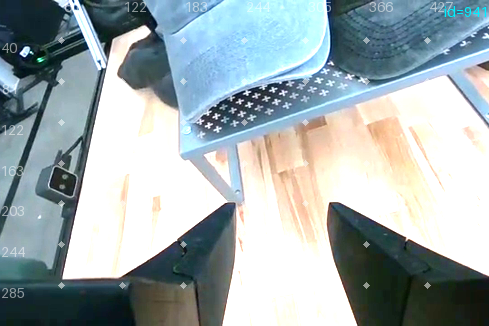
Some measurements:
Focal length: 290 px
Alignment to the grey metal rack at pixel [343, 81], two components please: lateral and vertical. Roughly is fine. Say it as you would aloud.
Right: six centimetres and up: three centimetres.

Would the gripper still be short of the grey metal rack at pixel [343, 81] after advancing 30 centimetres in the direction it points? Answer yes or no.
No.

